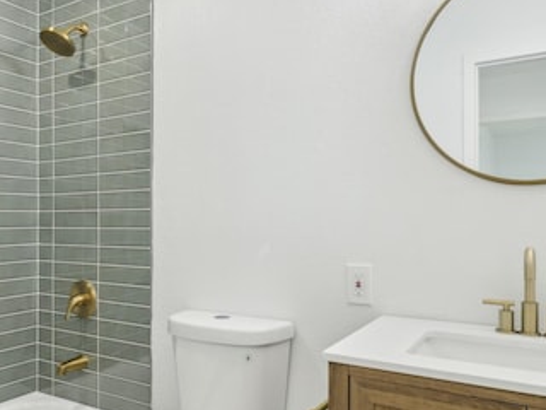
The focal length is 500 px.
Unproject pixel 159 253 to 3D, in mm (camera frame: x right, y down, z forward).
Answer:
(-466, 200, 2003)

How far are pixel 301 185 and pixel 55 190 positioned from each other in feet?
4.16

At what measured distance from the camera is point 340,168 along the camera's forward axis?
65.1 inches

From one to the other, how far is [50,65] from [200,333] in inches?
60.7

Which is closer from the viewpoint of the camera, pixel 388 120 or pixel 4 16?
pixel 388 120

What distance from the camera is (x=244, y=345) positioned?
1601 millimetres

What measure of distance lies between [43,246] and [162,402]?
964mm

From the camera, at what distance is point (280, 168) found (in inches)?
69.1

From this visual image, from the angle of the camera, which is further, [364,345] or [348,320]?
[348,320]

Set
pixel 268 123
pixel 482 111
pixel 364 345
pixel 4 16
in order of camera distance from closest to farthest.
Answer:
pixel 364 345 → pixel 482 111 → pixel 268 123 → pixel 4 16

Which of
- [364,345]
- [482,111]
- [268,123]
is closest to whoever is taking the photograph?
[364,345]

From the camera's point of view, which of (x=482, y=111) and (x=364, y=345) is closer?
(x=364, y=345)

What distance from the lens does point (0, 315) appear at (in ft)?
7.08

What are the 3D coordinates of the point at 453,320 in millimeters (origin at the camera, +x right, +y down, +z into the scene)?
(510, 333, 1475)

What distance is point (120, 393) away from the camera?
2067 millimetres

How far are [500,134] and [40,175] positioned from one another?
198 cm

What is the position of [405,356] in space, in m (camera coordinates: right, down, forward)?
(0.29, 0.34, 1.13)

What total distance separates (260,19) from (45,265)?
1510 millimetres

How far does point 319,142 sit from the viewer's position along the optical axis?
1688 mm

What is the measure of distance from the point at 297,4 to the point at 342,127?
1.51 ft

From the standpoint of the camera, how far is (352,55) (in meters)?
1.65

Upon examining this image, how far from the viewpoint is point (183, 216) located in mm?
1947

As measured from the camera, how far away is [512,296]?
4.63 feet
